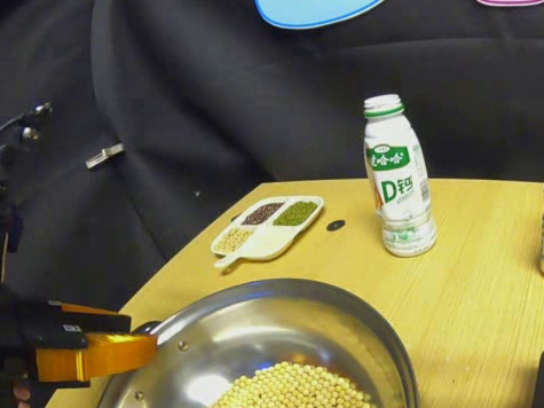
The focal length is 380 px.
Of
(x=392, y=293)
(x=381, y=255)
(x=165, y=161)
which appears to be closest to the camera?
(x=392, y=293)

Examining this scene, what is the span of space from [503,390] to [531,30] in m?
0.61

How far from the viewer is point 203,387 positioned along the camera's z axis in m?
0.28

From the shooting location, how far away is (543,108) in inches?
19.31

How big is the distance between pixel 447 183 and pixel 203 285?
16.15 inches

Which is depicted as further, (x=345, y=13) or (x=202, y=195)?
(x=202, y=195)

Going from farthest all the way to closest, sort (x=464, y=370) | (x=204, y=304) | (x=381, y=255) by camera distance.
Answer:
1. (x=381, y=255)
2. (x=204, y=304)
3. (x=464, y=370)

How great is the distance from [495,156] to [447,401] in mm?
535

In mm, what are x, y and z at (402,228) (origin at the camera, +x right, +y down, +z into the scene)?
(144, 30, 388)

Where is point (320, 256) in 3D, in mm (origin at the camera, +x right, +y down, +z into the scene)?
(63, 77, 475)

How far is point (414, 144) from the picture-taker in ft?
1.17

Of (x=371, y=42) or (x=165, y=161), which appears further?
(x=165, y=161)

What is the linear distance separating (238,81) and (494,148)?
0.53 m

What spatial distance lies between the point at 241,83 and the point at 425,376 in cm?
70.2

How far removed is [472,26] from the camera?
50.1 cm

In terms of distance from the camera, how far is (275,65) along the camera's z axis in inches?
28.18

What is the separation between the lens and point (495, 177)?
0.60 meters

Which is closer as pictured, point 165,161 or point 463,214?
point 463,214

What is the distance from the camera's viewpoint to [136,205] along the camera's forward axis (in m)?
0.94

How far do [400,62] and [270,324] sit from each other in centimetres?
55.8

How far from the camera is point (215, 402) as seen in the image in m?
0.27

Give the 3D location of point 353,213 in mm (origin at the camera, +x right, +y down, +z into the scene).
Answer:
(123, 17, 549)

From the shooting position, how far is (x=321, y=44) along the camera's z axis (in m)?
0.66
